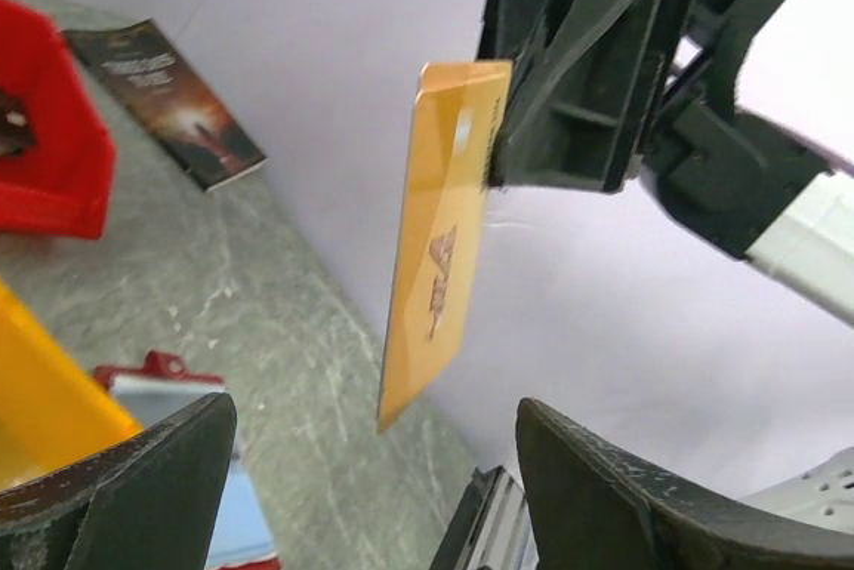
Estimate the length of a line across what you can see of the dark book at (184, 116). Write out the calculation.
Actual size ≈ 20.9 cm
Edge pixels: (106, 29), (238, 176)
Size in the image = √((238 − 106)² + (176 − 29)²) = 198 px
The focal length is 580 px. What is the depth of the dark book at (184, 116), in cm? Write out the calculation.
Depth = focal length × actual size ÷ size in the image = 580 × 20.9 ÷ 198 = 61.2 cm
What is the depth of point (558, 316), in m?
0.678
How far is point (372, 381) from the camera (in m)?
0.649
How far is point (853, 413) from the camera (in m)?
0.593
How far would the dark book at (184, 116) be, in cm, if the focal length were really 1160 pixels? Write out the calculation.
Depth = focal length × actual size ÷ size in the image = 1160 × 20.9 ÷ 198 = 122.4 cm
